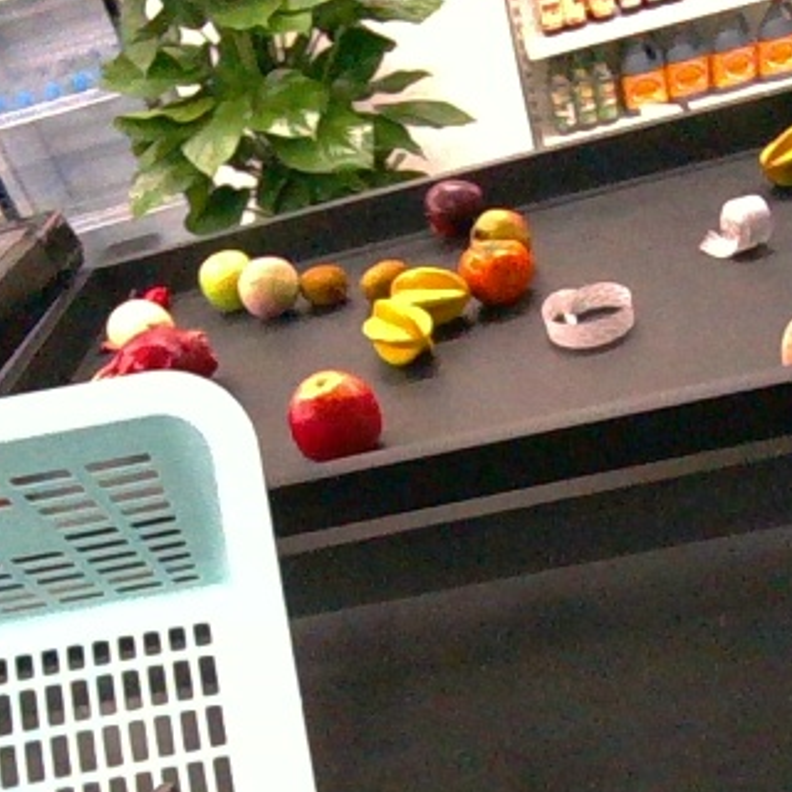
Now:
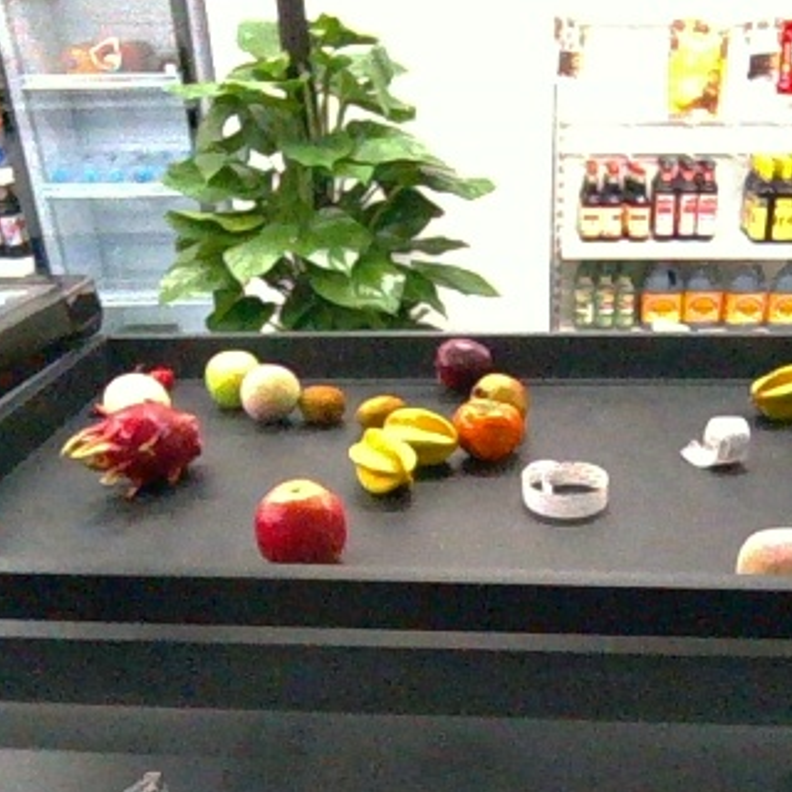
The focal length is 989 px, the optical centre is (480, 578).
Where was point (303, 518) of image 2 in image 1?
[334, 410]
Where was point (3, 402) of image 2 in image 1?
[13, 362]
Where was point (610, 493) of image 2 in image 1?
[635, 309]
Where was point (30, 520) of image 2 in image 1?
hidden
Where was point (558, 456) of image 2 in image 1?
[574, 282]
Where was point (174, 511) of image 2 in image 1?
hidden
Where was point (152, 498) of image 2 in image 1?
hidden
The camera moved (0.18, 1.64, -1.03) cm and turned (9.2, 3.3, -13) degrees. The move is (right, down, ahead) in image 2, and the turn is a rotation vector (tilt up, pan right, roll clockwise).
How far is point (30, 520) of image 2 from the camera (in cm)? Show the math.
Same point in image 1: hidden, so can't triangulate
Depth ≈ 116.4 cm
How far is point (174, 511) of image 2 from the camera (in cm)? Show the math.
Same point in image 1: hidden, so can't triangulate
Depth ≈ 117.7 cm
